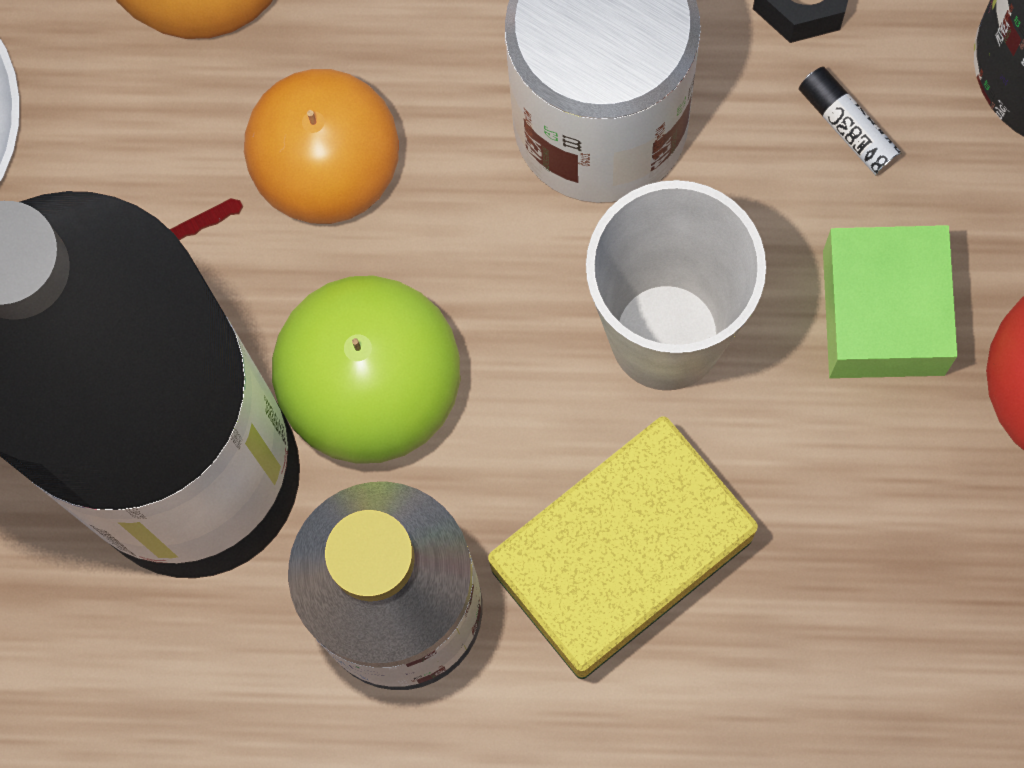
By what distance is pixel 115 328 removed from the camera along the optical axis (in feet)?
2.18

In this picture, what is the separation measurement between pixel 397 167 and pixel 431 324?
103 mm

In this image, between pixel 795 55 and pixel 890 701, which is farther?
pixel 795 55

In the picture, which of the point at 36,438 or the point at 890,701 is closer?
the point at 36,438

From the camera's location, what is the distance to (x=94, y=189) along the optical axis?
0.96 m

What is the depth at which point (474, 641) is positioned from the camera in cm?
90.4

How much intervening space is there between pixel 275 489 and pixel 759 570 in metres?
0.20

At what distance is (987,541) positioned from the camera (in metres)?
0.91

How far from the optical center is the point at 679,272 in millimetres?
919

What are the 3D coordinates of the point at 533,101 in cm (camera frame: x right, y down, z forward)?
(0.8, -10.8, 85.9)

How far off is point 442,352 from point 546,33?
0.13 meters

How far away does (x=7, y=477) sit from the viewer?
92.9cm

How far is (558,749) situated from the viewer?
89.6 cm

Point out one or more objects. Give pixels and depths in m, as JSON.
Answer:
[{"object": "cup", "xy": [674, 280], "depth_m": 0.928}, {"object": "battery", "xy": [849, 121], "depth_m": 0.939}]

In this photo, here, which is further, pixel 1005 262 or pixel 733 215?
pixel 1005 262

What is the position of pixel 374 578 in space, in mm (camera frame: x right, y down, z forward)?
(-47, 67, 775)

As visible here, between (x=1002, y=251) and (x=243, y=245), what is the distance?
317mm

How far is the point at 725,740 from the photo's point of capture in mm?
894
